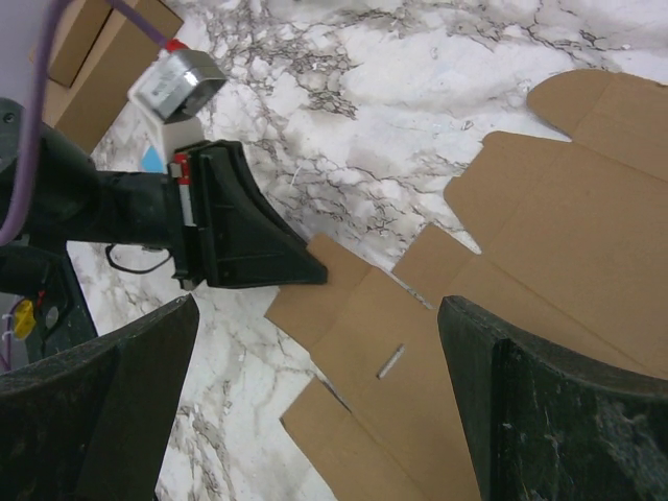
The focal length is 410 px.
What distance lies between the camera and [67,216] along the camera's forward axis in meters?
0.284

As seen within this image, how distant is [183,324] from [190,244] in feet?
0.533

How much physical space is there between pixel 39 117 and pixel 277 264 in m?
0.167

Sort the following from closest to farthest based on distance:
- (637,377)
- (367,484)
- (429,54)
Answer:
(637,377), (367,484), (429,54)

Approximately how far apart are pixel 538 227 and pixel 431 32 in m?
0.195

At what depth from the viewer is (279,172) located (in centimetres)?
39.6

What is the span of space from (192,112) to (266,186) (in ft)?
0.450

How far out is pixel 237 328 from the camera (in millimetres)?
372

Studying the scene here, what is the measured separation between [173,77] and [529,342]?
237 millimetres

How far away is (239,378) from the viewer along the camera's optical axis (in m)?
0.355

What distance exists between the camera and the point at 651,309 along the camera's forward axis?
0.216 m

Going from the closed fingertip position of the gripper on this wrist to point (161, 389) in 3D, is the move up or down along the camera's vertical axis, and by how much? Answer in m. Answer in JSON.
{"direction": "down", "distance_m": 0.021}

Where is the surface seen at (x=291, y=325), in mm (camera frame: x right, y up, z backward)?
(-36, -60, -339)

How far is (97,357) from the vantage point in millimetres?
87

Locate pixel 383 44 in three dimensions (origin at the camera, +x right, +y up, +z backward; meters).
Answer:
(0.043, 0.188, -0.369)

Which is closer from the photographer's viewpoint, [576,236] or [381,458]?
[576,236]

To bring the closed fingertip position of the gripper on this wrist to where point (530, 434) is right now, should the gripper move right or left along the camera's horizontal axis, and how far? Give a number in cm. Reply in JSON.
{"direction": "right", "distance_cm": 4.7}

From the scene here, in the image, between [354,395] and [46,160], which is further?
[354,395]

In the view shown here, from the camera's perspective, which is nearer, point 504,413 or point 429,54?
point 504,413

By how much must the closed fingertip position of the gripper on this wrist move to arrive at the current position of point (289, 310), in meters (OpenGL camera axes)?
(-0.032, -0.030, -0.194)

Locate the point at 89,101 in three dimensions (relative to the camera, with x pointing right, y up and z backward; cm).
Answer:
(-35.7, 21.8, -58.8)

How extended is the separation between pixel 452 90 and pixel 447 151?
0.053 meters

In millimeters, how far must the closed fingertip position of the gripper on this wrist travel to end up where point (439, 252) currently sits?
161

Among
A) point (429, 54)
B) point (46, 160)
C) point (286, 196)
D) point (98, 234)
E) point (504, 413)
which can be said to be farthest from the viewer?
point (286, 196)

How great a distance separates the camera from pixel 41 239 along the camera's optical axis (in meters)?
0.308

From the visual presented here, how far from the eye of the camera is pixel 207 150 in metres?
0.270

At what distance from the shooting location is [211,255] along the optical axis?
0.953 feet
